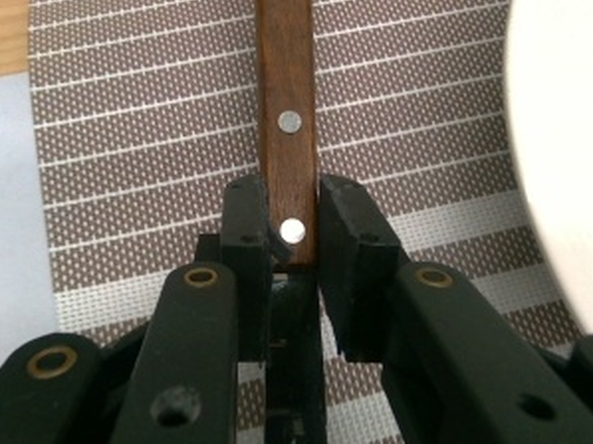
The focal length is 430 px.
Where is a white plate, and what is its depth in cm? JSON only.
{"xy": [588, 30], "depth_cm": 11.4}
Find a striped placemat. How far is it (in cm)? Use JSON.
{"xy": [141, 32], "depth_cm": 14.3}
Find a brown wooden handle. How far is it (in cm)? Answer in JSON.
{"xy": [290, 193], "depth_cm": 9.9}
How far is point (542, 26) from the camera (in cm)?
10.8
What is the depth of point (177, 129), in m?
0.134
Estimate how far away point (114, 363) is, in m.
0.065
